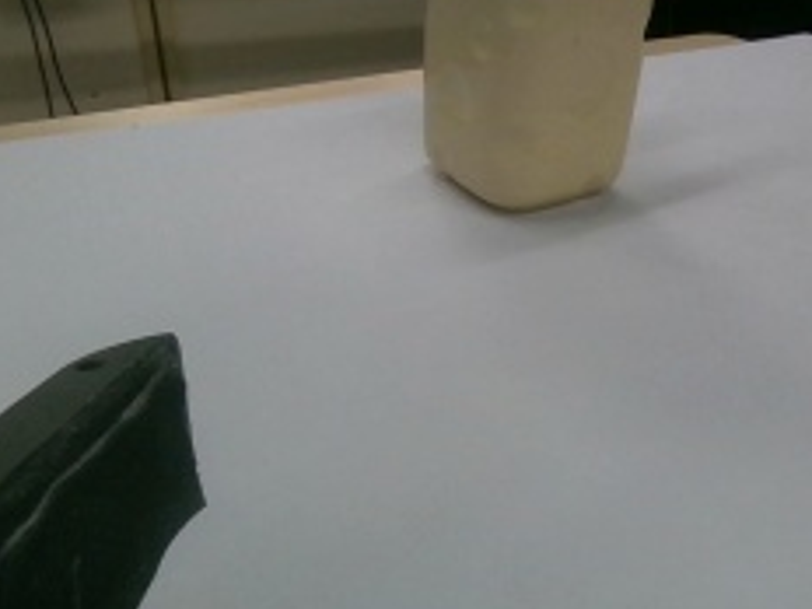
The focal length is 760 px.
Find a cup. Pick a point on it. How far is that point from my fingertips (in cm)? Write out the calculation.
Where the fingertips would meet: pixel (542, 355), depth ≈ 11.2 cm
Cup: pixel (537, 22), depth ≈ 29.7 cm
Ahead = object depth - fingertip depth = 29.7 - 11.2 = 18.5 cm
Right of the fingertips ≈ 1.6 cm
Down from the fingertips ≈ -12.0 cm
Distance = √(ahead² + right² + down²) = √(18.5² + 1.6² + (-12.0)²) = 22.1 cm
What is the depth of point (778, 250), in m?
0.34
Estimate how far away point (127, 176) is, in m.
0.36
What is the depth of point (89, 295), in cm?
27.6
